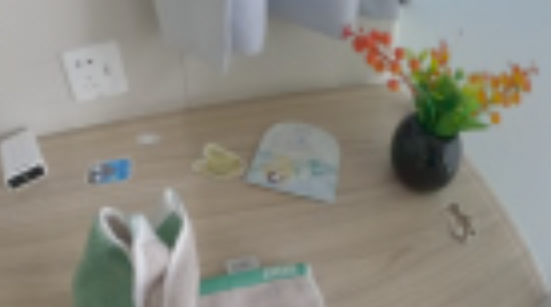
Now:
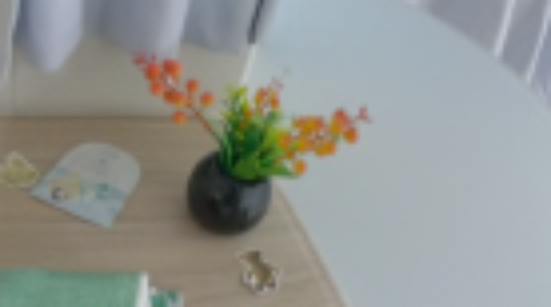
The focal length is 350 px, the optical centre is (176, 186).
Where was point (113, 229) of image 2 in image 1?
[338, 202]
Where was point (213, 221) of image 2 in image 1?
[420, 180]
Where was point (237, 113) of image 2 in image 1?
[426, 75]
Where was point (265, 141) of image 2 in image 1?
[462, 98]
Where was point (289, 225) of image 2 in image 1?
[468, 176]
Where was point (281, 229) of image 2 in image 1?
[464, 180]
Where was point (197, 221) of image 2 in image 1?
[403, 182]
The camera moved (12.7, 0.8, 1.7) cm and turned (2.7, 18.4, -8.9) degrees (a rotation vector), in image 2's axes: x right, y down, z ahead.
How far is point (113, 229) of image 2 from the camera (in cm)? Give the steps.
Match in image 1: (338, 202)
Lens distortion: too large to triangulate
Depth ~ 40.4 cm
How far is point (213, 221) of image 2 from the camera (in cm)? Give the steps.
Match in image 1: (420, 180)
Lens distortion: too large to triangulate
Depth ~ 40.5 cm
